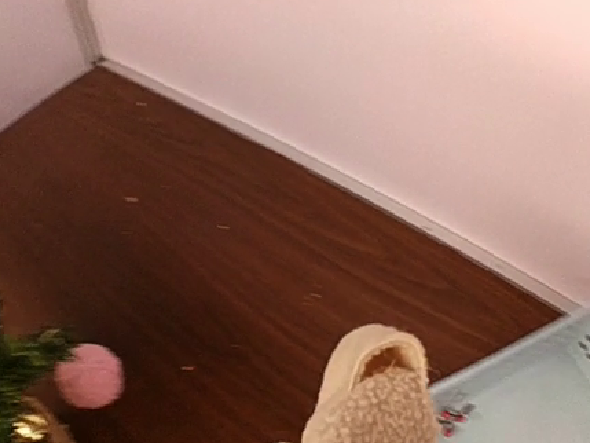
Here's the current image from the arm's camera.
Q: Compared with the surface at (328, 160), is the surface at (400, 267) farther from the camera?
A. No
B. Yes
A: A
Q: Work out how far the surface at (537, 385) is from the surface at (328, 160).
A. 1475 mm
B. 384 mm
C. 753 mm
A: B
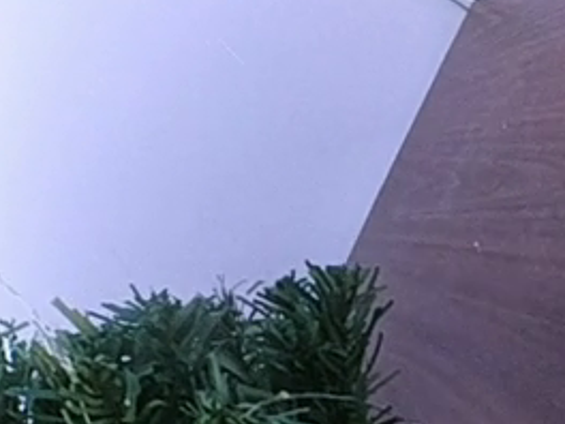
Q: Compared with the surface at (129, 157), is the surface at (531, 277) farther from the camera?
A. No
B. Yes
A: A
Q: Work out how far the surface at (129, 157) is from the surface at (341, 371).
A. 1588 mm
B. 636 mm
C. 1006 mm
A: B
